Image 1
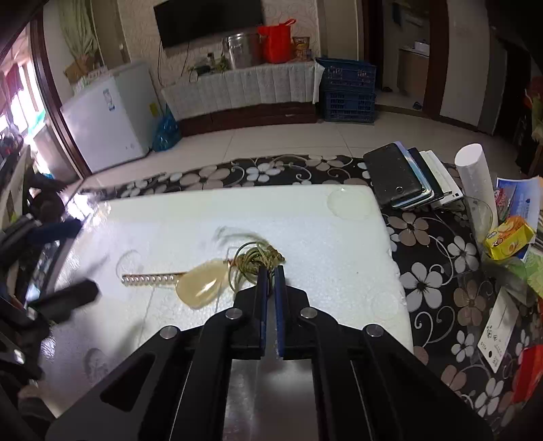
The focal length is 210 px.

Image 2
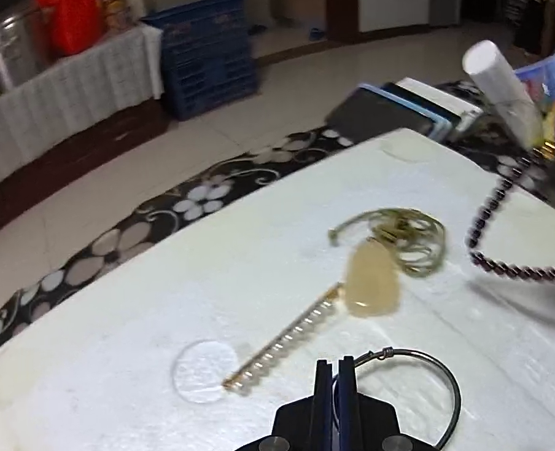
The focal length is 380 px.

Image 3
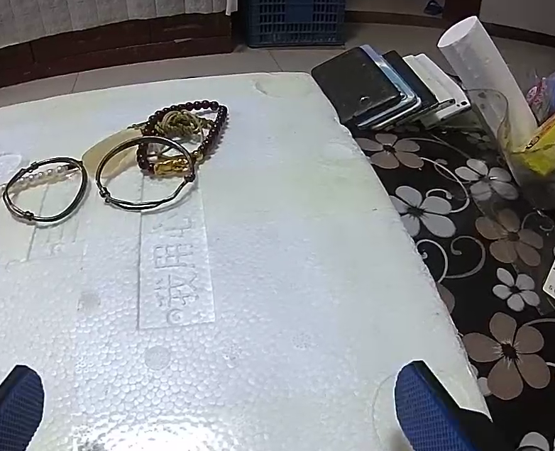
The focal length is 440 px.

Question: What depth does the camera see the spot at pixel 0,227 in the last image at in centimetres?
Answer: 18.7

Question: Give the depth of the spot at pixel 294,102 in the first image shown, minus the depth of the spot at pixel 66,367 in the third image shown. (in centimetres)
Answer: 118.6

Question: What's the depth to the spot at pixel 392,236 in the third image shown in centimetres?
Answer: 19.8

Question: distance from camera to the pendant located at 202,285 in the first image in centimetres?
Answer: 12.4

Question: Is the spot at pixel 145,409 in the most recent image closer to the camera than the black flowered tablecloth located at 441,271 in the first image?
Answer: yes

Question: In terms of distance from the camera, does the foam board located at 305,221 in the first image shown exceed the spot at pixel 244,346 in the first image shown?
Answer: yes

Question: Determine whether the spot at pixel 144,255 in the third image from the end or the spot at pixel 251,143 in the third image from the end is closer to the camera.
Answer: spot at pixel 144,255 in the third image from the end

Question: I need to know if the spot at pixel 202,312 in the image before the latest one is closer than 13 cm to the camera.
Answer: no

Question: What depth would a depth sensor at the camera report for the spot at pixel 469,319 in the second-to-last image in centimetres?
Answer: 14.3

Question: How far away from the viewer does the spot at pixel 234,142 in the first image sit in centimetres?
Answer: 137.7

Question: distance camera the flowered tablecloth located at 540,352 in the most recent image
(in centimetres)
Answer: 26.0

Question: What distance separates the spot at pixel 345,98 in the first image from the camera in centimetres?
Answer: 129.3

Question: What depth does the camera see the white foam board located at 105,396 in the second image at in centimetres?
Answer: 14.1

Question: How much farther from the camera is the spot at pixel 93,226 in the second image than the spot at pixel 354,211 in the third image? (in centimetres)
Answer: 96.1

